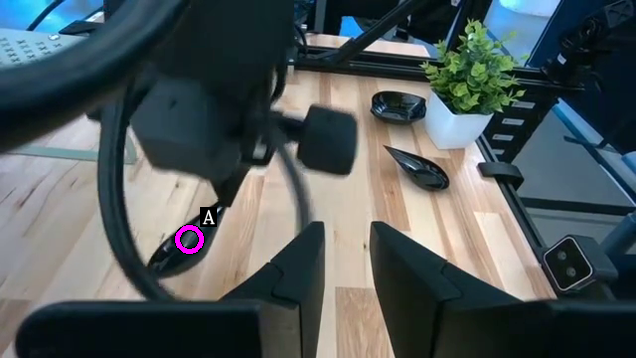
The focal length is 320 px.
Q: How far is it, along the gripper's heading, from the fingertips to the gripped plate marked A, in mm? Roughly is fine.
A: 149 mm
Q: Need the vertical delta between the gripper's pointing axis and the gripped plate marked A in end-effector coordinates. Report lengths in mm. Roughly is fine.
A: down by 87 mm
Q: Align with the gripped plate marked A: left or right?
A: left
